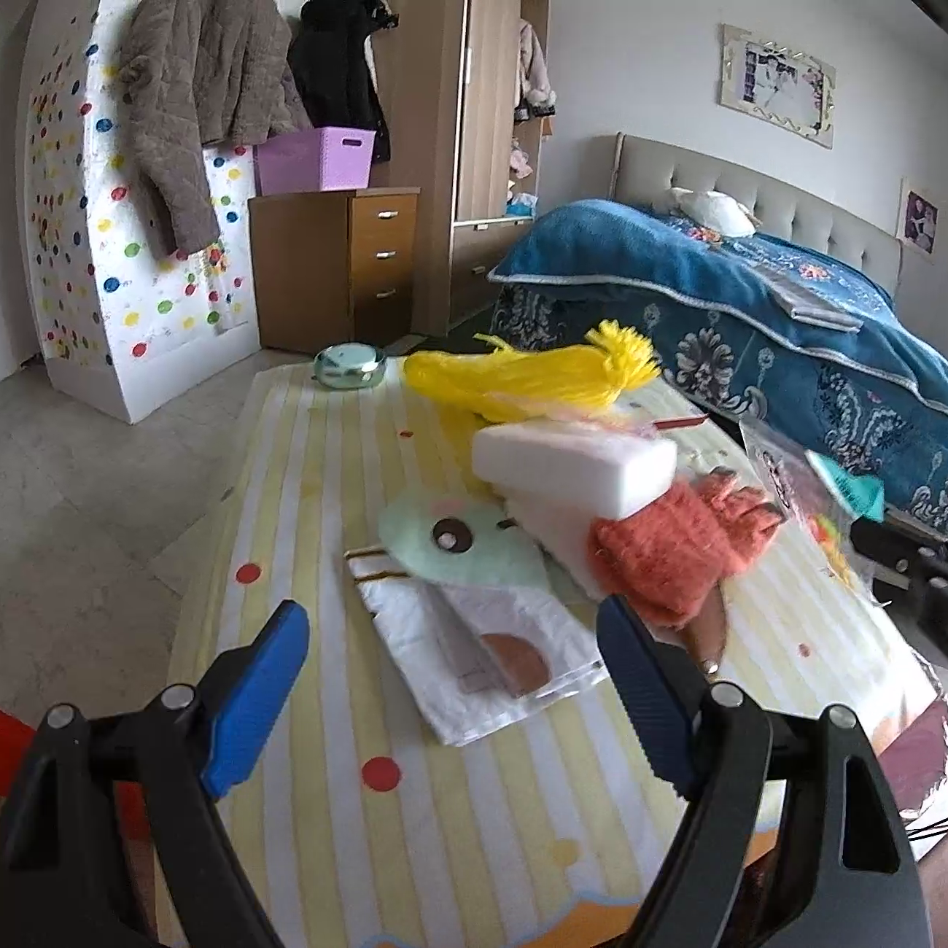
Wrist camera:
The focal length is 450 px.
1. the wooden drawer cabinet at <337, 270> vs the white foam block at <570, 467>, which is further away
wooden drawer cabinet
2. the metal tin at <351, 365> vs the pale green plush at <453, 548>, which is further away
metal tin
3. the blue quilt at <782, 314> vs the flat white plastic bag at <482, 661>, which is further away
blue quilt
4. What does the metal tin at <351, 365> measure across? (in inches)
2.4
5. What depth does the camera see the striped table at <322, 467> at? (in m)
0.277
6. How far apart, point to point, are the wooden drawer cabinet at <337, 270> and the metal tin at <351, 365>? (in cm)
99.7
